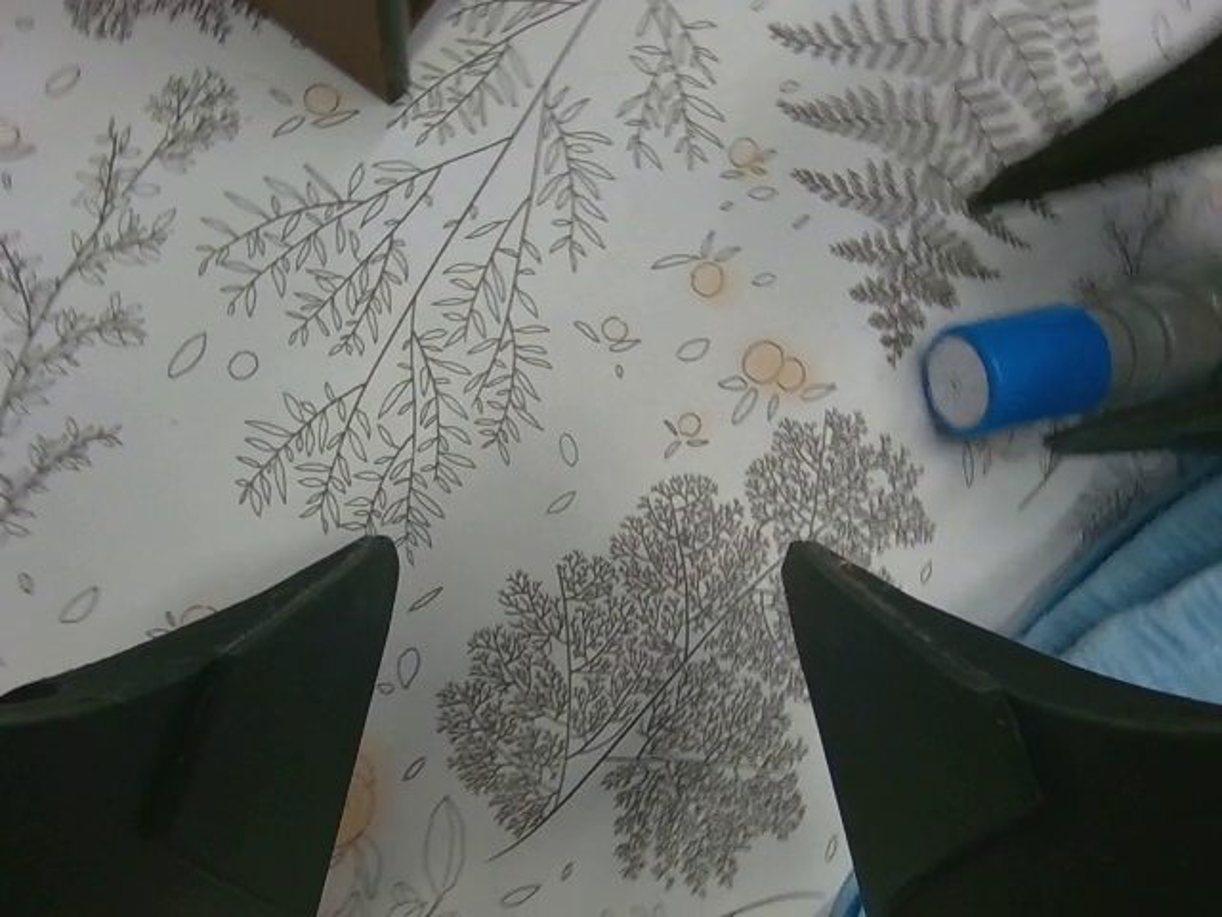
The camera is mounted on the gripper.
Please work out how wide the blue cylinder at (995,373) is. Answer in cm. 2.5 centimeters.
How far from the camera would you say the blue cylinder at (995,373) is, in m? 0.164 meters.
